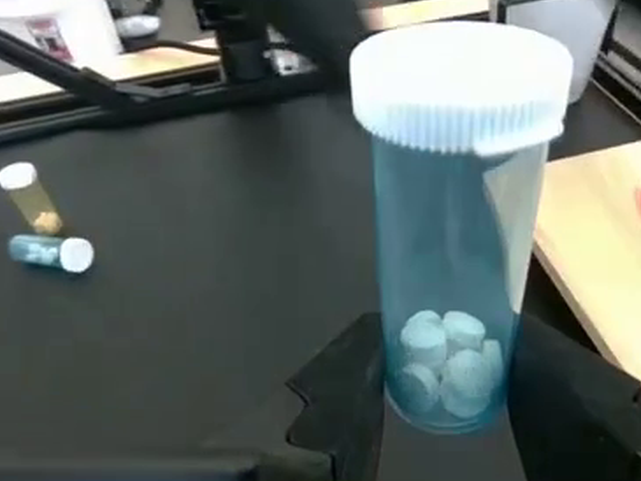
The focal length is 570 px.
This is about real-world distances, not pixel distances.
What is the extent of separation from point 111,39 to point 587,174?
227.3 centimetres

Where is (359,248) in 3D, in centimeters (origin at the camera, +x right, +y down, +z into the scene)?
(3.2, 0.6, 45.2)

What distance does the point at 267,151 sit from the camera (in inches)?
22.14

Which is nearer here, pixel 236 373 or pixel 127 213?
pixel 236 373

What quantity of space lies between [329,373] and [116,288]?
41.3 cm

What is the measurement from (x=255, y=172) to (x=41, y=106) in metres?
0.274

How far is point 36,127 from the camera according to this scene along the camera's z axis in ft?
2.054

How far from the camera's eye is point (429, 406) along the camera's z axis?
0.094m

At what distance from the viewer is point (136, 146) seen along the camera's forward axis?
59.7 cm

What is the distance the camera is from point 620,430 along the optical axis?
5.8cm

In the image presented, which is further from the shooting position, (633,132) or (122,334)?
(633,132)

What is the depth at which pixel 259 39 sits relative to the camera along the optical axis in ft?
1.983

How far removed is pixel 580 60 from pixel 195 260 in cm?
39.6

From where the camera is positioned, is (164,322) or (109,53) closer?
(164,322)

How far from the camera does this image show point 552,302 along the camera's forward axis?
0.386m

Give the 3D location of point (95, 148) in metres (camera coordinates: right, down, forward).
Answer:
(-0.226, -0.094, 0.603)

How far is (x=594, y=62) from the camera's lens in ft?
1.768

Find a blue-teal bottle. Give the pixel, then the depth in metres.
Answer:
(448, 216), 0.073 metres
